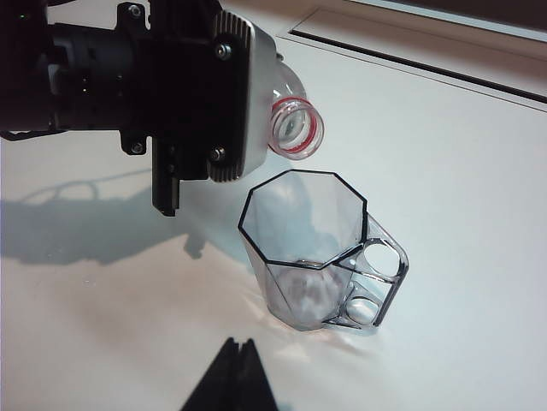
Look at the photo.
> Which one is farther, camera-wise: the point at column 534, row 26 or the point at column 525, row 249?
The point at column 534, row 26.
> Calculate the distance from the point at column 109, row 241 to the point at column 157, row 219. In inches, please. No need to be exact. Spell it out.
Two inches.
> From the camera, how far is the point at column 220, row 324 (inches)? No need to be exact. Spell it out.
Twelve inches.
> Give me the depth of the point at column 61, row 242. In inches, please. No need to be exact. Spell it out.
Fourteen inches.
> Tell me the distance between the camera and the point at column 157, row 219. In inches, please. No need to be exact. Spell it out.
Fifteen inches.
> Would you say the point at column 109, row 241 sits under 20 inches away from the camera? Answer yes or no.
Yes.
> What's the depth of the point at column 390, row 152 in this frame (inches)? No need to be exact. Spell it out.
Sixteen inches.
